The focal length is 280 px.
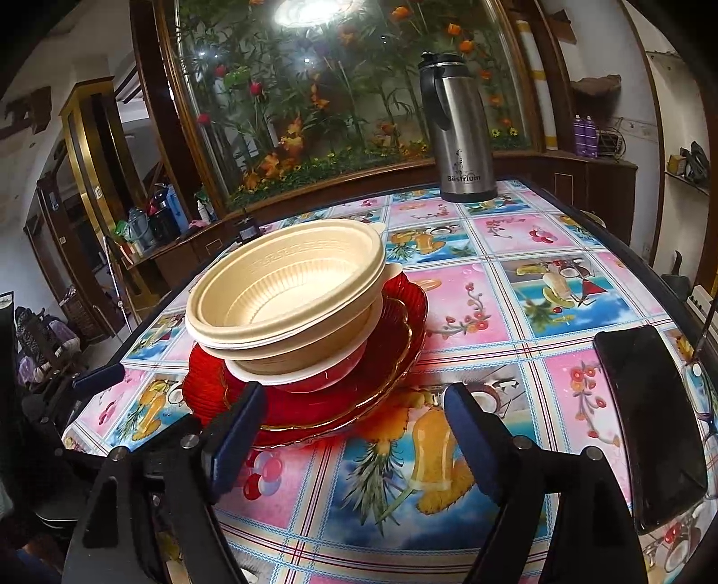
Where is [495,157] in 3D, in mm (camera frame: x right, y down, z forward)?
(668, -728, 1044)

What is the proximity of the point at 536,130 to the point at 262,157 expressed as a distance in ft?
4.76

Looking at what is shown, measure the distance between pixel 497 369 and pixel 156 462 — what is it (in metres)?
0.21

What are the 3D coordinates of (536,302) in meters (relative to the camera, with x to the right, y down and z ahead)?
(0.173, -0.008, 0.222)

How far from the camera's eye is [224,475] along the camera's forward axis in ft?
0.22

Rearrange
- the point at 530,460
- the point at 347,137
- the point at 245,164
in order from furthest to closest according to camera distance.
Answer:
the point at 245,164 > the point at 347,137 > the point at 530,460

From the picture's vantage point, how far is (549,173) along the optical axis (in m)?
1.00

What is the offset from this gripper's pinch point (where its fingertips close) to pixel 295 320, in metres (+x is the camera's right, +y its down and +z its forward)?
(-0.030, -0.032, 0.004)

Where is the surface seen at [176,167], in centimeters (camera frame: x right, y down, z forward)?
(-112.3, -89.9, 129.6)

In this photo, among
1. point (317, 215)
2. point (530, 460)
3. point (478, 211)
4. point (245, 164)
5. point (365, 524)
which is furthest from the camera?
point (245, 164)

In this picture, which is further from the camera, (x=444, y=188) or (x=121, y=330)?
(x=121, y=330)

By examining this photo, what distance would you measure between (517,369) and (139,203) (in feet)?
8.29

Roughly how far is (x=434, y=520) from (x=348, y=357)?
11.2 cm

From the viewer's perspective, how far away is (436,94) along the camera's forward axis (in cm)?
33.9

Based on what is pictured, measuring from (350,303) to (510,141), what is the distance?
1434 mm

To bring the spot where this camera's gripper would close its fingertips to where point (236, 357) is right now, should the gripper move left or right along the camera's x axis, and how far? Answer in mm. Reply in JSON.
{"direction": "left", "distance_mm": 68}

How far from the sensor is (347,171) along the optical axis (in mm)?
1290

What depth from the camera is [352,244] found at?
0.21 meters

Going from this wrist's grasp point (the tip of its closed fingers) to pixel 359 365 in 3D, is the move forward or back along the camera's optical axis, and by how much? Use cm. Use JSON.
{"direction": "forward", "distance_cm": 8.3}

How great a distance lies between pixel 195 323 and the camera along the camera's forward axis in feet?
0.51

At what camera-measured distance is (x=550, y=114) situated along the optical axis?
91.2cm

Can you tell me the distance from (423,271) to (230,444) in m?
0.29

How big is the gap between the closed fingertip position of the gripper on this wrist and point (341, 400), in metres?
0.07

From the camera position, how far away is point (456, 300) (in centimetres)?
25.8

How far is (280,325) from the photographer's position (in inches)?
5.16

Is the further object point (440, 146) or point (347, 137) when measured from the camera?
point (347, 137)

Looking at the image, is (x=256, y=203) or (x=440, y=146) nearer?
(x=440, y=146)
